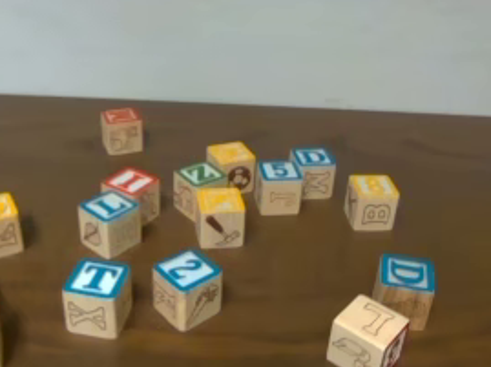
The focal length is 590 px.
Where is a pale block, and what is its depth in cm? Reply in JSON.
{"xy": [373, 192], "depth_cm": 42.6}
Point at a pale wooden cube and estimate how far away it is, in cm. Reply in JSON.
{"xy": [369, 329], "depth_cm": 30.5}
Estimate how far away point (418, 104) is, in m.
0.63
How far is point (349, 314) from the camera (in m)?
0.31
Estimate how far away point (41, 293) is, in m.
0.36
